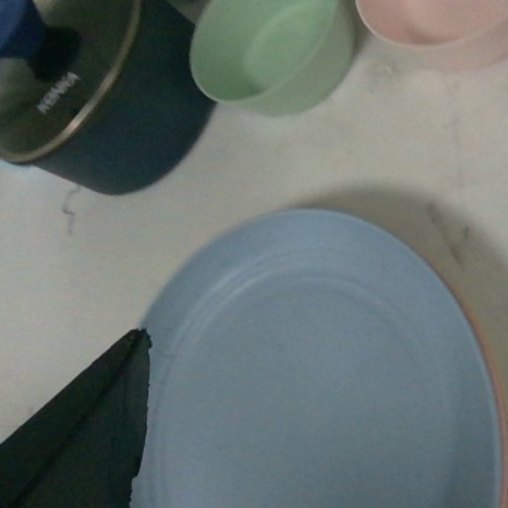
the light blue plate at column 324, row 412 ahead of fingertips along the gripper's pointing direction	14 centimeters
